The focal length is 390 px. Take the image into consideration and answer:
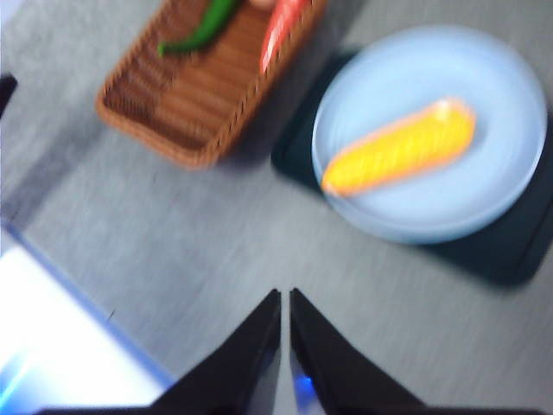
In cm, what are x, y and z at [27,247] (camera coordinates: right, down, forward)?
(-32.1, 5.2, 49.1)

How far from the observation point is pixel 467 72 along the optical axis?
0.381m

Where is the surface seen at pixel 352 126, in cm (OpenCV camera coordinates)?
(7.1, -8.3, 40.4)

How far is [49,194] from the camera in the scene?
0.513 m

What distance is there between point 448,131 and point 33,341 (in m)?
0.483

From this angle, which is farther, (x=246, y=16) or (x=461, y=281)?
(x=246, y=16)

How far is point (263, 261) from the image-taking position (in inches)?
15.29

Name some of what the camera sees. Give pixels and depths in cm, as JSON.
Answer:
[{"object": "plate", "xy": [510, 173], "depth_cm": 33.3}]

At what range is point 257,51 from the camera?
472 millimetres

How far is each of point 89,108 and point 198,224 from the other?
0.266 m

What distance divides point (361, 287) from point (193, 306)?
0.169 meters

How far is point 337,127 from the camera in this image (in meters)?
0.402

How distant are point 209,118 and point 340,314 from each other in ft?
0.869

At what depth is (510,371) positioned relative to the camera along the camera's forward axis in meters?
0.297

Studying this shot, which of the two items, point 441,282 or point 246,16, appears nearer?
point 441,282

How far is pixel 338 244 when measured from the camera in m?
0.372

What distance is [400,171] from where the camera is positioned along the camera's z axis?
0.342 m

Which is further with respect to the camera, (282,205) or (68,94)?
(68,94)
